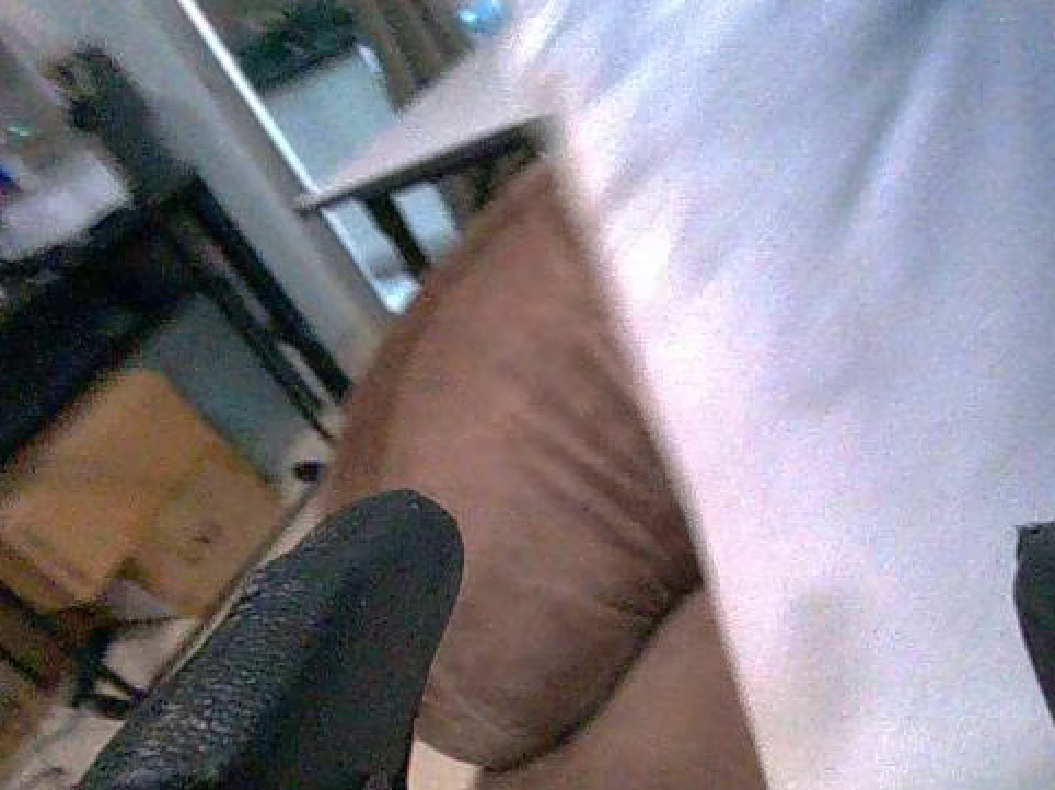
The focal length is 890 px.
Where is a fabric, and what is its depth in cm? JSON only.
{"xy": [491, 401], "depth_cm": 66.8}
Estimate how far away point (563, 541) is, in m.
0.687
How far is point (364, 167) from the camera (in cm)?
97.2
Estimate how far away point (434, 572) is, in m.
0.094
